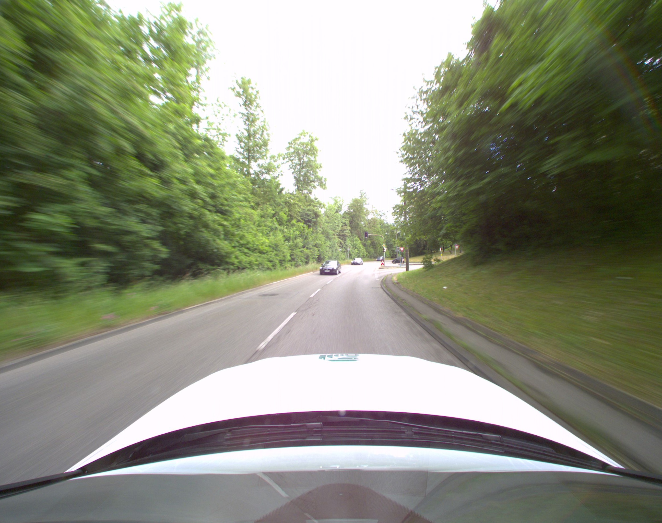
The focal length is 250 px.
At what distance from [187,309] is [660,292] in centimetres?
1032

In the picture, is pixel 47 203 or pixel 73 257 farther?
pixel 73 257

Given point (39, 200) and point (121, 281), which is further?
point (121, 281)

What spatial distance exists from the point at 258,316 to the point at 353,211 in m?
68.6

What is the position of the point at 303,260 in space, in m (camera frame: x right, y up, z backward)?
(-3.54, -0.05, -27.41)

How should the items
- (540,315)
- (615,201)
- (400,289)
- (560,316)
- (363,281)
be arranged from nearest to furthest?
(560,316), (540,315), (615,201), (400,289), (363,281)

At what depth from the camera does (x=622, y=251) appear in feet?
18.5

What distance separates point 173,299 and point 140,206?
3315 millimetres

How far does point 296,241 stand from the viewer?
27.6m

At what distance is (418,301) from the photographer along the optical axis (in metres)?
8.22

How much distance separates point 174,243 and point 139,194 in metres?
4.57

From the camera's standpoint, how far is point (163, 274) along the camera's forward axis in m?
11.3

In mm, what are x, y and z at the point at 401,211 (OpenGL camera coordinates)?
(4532, 3285, -17146)

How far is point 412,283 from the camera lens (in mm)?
12510

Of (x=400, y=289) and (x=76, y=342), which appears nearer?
(x=76, y=342)

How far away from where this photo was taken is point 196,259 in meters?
13.3

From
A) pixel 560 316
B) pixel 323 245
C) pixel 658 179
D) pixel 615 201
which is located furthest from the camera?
pixel 323 245

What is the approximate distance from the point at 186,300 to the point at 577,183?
456 inches

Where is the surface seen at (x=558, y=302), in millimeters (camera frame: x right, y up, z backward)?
(4413, -823, -4895)

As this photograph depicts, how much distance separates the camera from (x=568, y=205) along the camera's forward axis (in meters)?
6.64

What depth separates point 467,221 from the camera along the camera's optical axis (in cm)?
1089

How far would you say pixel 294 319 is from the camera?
6544 millimetres

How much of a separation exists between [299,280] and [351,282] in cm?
435
